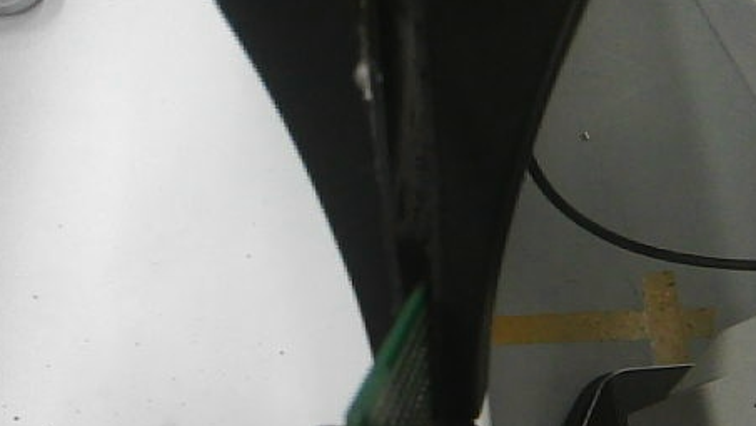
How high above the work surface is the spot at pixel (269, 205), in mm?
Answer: 0 mm
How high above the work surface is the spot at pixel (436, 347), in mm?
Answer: 161 mm
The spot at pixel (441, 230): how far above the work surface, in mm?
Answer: 173 mm
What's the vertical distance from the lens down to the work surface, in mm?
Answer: 273 mm
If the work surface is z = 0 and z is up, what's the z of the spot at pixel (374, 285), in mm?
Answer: 167 mm
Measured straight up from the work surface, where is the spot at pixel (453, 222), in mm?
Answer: 174 mm
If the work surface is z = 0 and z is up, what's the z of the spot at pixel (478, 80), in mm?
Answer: 189 mm
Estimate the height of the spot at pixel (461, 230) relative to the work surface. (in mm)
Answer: 174 mm
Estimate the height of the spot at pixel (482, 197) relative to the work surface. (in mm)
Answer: 177 mm
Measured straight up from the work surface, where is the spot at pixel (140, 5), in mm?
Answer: 0 mm
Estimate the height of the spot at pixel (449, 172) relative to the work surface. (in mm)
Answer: 180 mm
